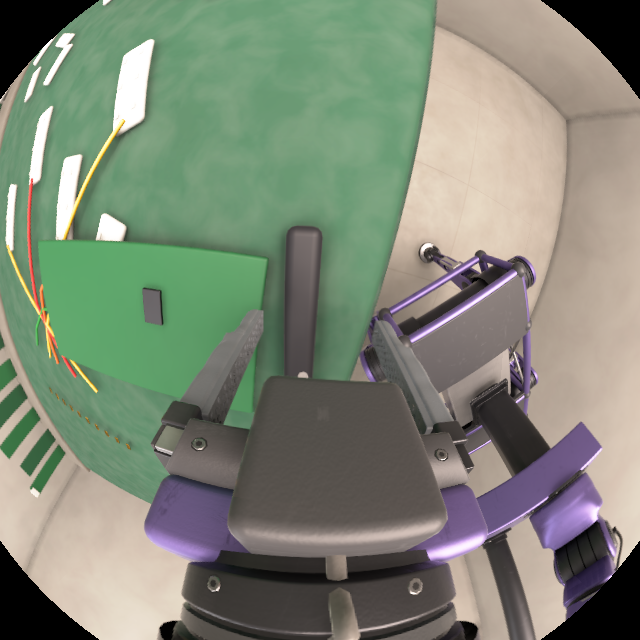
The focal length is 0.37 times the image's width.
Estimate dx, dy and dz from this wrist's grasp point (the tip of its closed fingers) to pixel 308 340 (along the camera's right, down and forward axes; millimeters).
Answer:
(-9, 13, 29)

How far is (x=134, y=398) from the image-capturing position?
0.263 m

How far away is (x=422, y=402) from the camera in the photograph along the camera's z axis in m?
0.089

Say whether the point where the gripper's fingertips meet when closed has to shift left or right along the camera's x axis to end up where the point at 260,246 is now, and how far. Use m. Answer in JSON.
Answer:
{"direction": "left", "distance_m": 0.049}

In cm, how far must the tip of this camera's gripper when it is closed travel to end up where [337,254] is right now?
6.3

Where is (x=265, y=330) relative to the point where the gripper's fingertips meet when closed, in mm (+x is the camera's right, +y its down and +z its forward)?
(-50, 6, 47)

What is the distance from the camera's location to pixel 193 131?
0.136 m

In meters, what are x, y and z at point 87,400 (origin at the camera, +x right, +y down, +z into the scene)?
(-0.462, 0.160, 0.280)

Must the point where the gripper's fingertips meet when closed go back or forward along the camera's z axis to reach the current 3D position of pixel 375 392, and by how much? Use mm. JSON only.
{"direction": "back", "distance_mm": 122}

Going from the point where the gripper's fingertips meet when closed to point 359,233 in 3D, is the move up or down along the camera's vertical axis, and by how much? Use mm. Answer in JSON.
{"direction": "up", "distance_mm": 74}

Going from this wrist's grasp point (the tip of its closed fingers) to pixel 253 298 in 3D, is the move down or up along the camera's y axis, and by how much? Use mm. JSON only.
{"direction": "up", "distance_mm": 22}

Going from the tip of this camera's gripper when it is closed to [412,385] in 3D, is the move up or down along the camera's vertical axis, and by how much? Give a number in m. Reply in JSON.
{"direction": "down", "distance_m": 0.026}

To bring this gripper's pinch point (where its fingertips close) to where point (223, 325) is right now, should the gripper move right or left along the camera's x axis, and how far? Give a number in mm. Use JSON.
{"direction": "left", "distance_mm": 87}

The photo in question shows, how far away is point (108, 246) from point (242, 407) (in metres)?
0.229

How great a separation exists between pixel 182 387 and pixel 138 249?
0.518 feet

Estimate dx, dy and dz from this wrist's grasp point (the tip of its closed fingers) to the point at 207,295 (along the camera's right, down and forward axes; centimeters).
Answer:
(-9.8, -2.6, 2.0)

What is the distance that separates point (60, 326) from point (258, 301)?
0.312m

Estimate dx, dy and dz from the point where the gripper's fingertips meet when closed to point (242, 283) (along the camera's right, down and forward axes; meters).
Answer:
(-0.064, -0.035, 0.018)

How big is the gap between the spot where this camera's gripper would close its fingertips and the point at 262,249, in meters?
0.080

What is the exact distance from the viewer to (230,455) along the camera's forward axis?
0.050m
